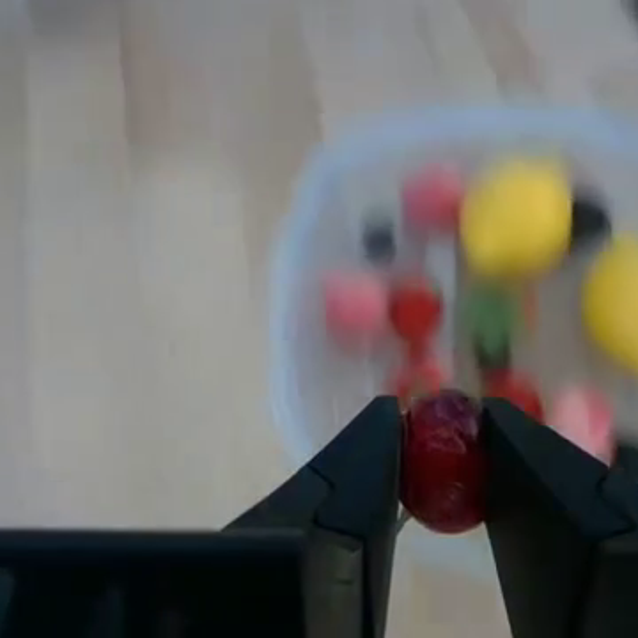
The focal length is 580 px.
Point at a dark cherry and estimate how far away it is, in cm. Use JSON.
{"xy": [443, 452], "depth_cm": 9.1}
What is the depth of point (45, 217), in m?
0.27
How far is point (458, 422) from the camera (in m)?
0.09
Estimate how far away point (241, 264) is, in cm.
26.6
